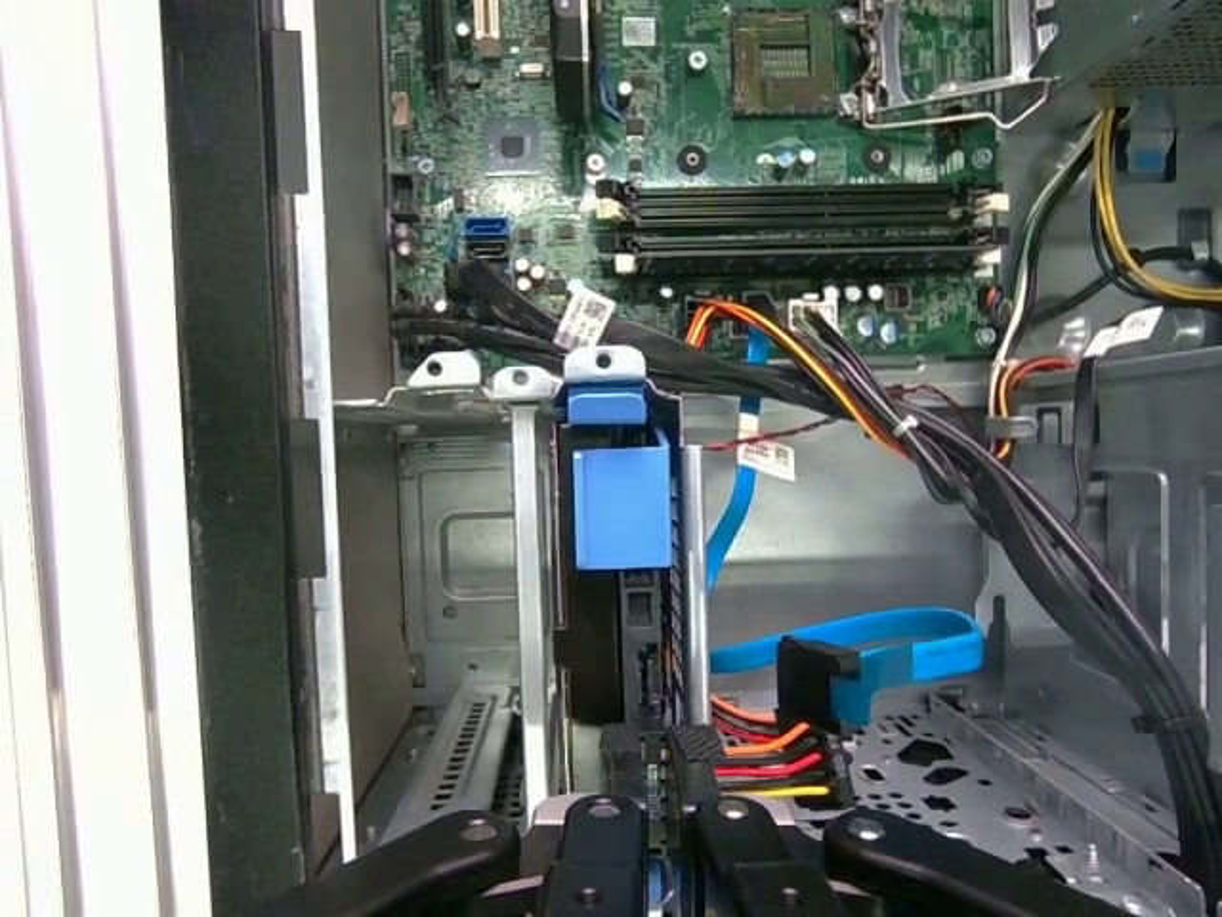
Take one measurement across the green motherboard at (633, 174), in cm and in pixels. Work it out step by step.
Actual span: about 24.4 cm
Endpoints: (390, 172), (995, 179)
Span in the image = sqrt((995 - 390)^2 + (179 - 172)^2) = 605 px
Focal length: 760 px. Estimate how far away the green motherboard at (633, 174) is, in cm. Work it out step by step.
Depth = focal length * actual span / span in the image = 760 * 24.4 / 605 = 30.7 cm
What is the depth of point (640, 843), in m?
0.101
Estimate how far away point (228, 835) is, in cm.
14.7
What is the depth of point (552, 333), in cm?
24.0
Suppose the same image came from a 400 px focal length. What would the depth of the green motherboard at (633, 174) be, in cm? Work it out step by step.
Depth = focal length * actual span / span in the image = 400 * 24.4 / 605 = 16.1 cm
